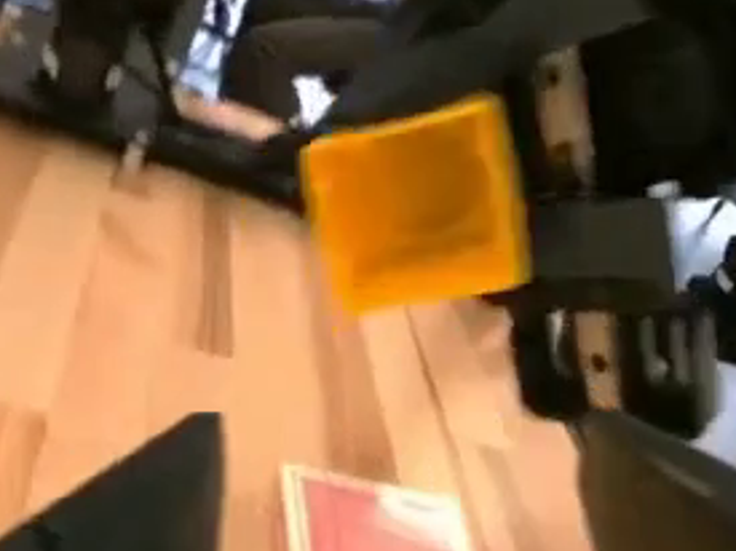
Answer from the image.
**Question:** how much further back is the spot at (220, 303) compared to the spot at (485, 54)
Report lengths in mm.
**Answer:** 336 mm

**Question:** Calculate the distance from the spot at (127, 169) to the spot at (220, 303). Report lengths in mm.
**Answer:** 153 mm

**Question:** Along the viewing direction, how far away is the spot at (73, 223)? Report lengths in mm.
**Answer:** 520 mm

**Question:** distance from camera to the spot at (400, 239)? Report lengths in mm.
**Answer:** 147 mm

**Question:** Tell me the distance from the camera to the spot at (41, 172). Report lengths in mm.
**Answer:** 552 mm

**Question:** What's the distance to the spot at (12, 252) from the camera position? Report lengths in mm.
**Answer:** 466 mm

